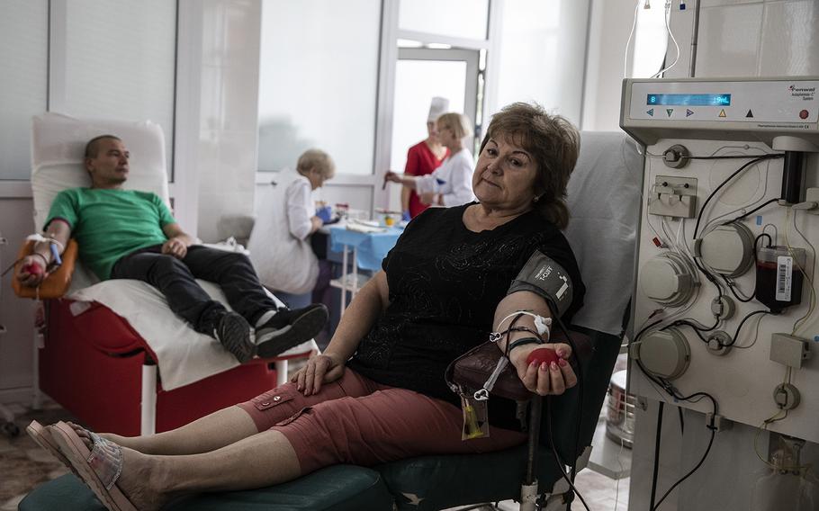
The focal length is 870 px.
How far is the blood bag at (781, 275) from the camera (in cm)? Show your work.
Endpoints: (779, 246), (779, 312)
Real span ~ 13.2 cm
Span in the image = 312 - 246 = 66 px
Distance = focal length * real span / span in the image = 870 * 13.2 / 66 = 174.0 cm
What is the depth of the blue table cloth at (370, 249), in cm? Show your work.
Endpoints: (329, 231), (401, 234)
Real span ~ 34.1 cm
Span in the image = sqrt((401 - 329)**2 + (234 - 231)**2) = 72 px
Distance = focal length * real span / span in the image = 870 * 34.1 / 72 = 412.0 cm
